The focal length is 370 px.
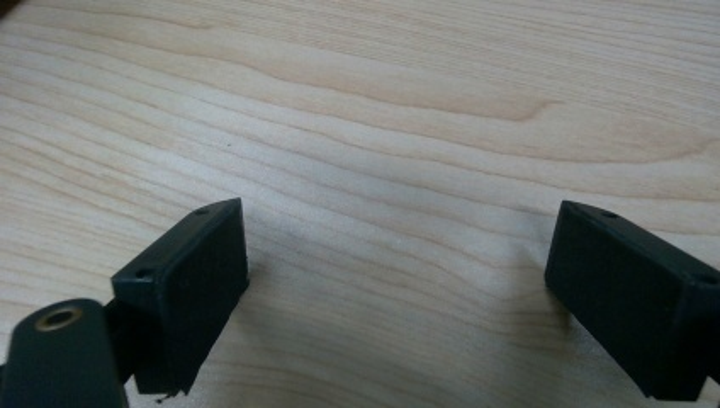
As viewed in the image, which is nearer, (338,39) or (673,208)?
(673,208)

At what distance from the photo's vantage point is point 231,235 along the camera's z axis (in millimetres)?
82

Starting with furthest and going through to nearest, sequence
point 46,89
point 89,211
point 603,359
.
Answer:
1. point 46,89
2. point 89,211
3. point 603,359

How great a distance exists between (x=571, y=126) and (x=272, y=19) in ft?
0.396

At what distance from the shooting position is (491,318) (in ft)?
0.312

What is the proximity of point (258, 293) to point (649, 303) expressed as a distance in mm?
85

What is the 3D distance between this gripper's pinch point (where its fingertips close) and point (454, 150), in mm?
33

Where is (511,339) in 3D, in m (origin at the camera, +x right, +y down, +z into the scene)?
(0.038, 0.034, 0.093)

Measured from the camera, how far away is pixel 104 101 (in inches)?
5.14

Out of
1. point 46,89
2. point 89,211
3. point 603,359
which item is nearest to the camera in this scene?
point 603,359

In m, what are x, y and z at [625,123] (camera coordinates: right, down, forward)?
(0.090, -0.027, 0.124)

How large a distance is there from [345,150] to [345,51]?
1.81 inches

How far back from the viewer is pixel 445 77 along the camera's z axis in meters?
0.134

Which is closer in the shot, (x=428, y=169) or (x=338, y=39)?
(x=428, y=169)

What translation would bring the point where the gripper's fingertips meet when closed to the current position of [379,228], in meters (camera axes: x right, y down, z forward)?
(-0.003, 0.001, -0.005)

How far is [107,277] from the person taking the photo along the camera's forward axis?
101 millimetres

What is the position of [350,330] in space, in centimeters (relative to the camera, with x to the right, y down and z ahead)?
(-0.2, 3.2, 9.4)

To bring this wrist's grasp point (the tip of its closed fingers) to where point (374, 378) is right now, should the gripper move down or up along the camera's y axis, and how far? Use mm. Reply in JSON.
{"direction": "down", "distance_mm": 36}

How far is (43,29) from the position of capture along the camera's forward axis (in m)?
0.149

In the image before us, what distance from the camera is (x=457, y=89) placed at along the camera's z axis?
0.432 ft

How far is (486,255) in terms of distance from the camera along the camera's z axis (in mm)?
103

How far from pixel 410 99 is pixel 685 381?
10.2cm

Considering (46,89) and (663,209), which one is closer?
(663,209)

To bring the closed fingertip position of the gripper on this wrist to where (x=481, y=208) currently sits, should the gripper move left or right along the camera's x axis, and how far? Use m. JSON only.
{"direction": "right", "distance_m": 0.028}

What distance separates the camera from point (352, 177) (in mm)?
115

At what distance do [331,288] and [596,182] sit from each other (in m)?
0.087

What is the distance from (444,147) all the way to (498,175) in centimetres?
1.9
